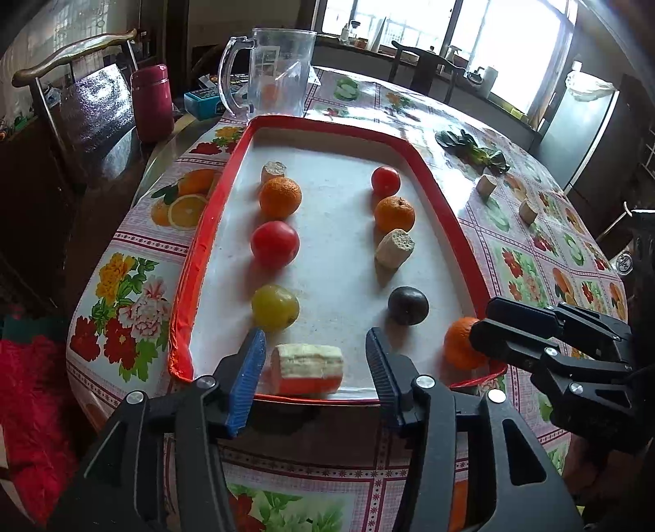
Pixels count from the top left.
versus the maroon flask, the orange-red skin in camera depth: closer
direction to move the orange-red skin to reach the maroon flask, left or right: left
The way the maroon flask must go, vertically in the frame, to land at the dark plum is down.
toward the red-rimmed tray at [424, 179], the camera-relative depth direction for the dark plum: farther
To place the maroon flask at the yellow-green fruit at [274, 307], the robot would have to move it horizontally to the right in the image.
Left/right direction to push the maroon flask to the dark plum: right.
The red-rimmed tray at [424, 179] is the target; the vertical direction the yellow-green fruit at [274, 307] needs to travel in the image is up.
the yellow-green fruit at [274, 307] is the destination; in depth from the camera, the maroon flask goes closer
